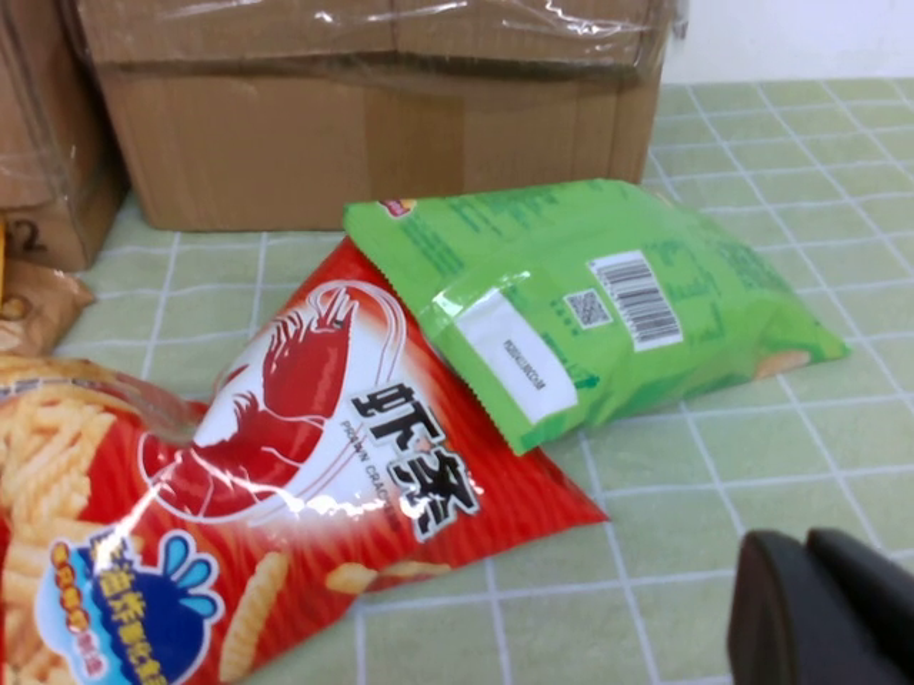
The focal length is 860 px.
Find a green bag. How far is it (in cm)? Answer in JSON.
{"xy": [584, 301], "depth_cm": 30.3}
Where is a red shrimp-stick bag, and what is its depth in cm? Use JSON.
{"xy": [307, 484], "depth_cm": 26.6}
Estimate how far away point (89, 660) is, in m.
0.245
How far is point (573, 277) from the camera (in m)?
0.309
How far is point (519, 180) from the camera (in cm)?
46.2
